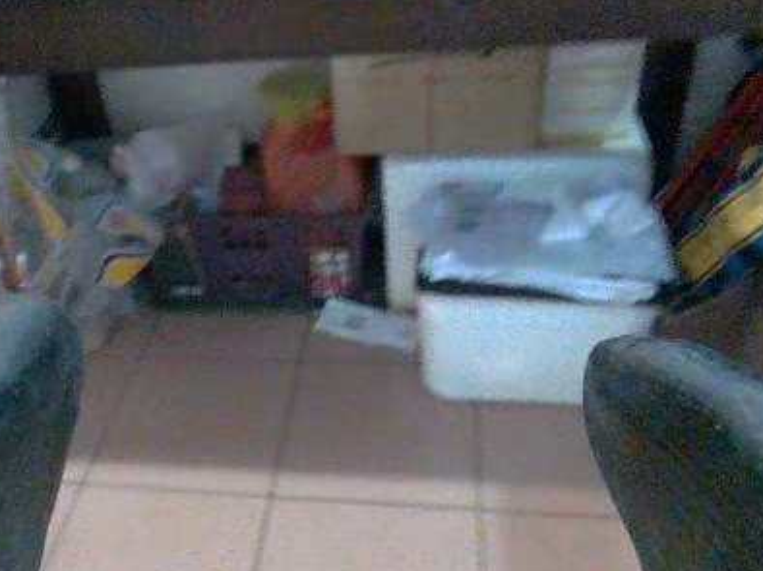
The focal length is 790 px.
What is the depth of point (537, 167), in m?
1.072
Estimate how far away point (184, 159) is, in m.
1.278
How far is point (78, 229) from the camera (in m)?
1.138
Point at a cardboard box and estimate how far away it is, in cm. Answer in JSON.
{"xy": [401, 103], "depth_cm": 108.9}
